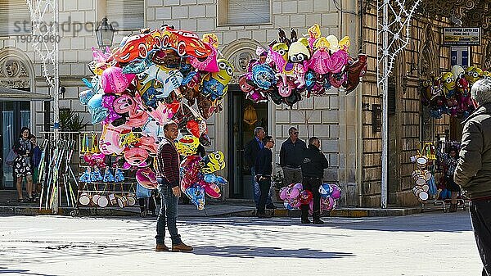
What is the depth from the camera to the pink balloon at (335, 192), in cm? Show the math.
Opposite edges: (335, 184), (335, 198)
Real span across the view ≈ 30.2 cm
Span in the image = 198 - 184 = 14 px
Focal length ≈ 1090 px
Depth = focal length * real span / span in the image = 1090 * 30.2 / 14 = 2351.3 cm
